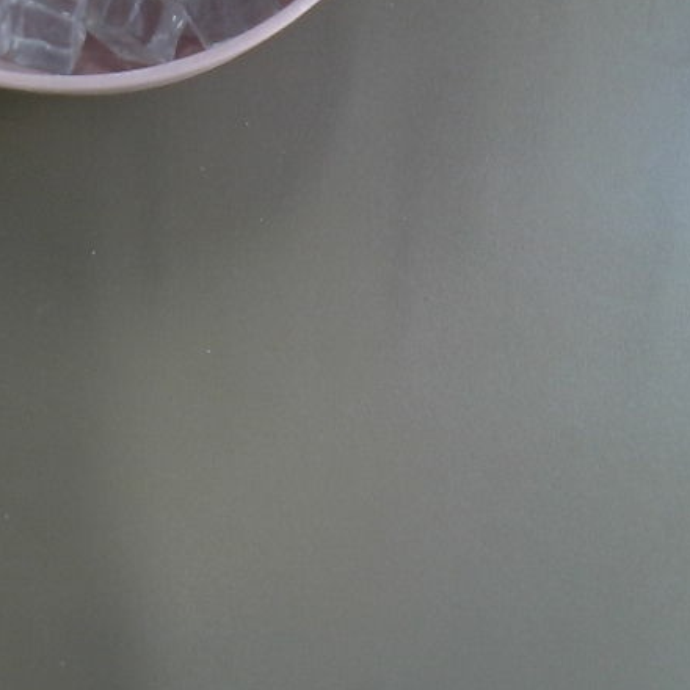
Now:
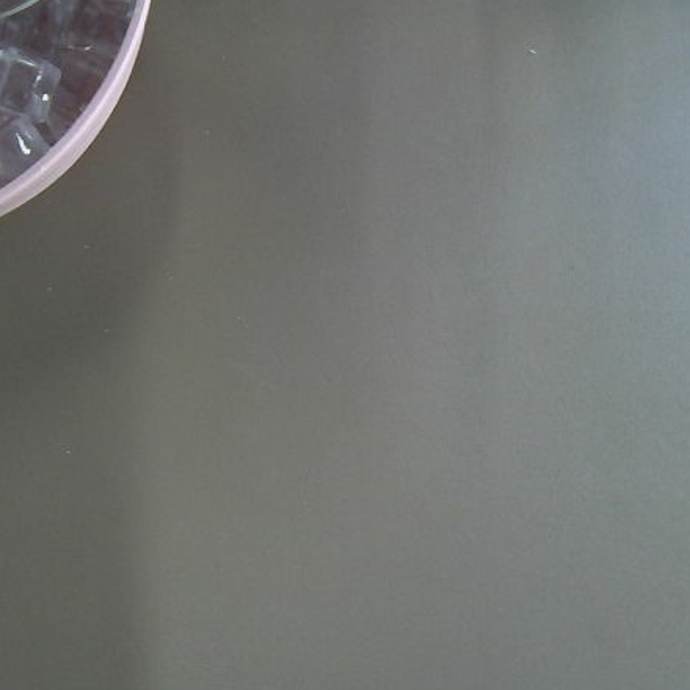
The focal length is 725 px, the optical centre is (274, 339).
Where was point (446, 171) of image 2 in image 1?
[641, 75]
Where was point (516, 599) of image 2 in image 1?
[652, 532]
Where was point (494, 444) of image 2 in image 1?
[652, 374]
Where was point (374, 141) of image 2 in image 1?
[569, 33]
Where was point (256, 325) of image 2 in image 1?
[422, 227]
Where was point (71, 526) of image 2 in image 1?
[207, 426]
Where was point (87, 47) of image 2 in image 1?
out of view
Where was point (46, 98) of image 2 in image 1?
out of view
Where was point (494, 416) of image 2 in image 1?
[656, 345]
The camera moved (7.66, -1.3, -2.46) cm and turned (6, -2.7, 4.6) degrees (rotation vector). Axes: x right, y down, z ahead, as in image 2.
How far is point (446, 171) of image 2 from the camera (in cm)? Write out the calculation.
Same point in image 1: (641, 75)
Lens distortion: small
With the camera's turn undone = (641, 75) rotated by (-6, 2.7, -4.6) degrees = (652, 124)
Shift in x = 652 - 446 = 206 px
Pixels from centre = 652 - 274 = 378 px
Depth = (focal length * move right - pixels from centre * move ahead) / shift = (725 * 7.66 - 378 * (-2.46)) / 206 = (5553.5 - (-929.88)) / 206 = 6483.38 / 206 = 31.5 cm
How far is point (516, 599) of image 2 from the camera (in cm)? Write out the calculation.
Same point in image 1: (652, 532)
Lens distortion: small
With the camera's turn undone = (652, 532) rotated by (-6, 2.7, -4.6) degrees = (728, 588)
Shift in x = 728 - 516 = 212 px
Pixels from centre = 728 - 274 = 454 px
Depth = (focal length * move right - pixels from centre * move ahead) / shift = (725 * 7.66 - 454 * (-2.46)) / 212 = (5553.5 - (-1116.84)) / 212 = 6670.34 / 212 = 31.5 cm
